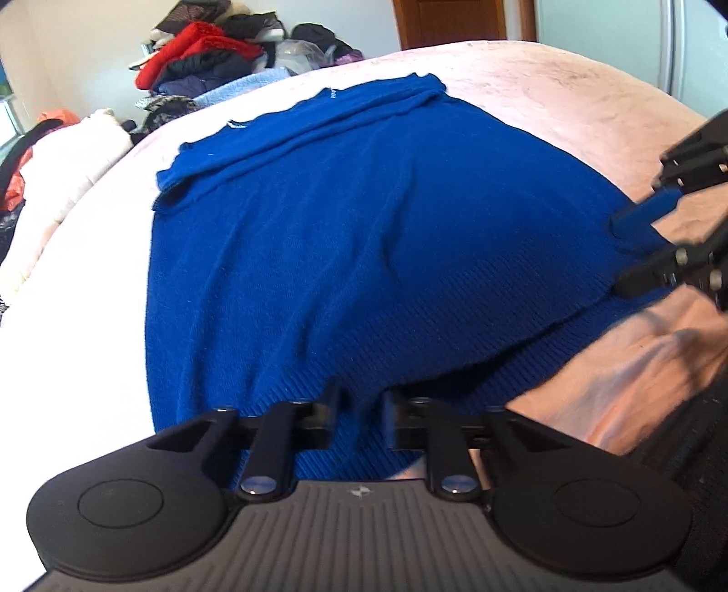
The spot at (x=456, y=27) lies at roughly 71.1 in from the camera.
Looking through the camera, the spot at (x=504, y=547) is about 1.7 in away.
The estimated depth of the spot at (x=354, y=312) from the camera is 7.3 in.
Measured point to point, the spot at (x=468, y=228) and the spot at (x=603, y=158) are 8.5 in apart.
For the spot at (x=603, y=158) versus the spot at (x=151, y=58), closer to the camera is the spot at (x=603, y=158).
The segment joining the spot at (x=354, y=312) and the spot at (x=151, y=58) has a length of 81.7 in.
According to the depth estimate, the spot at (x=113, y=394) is 7.6 in from the camera.
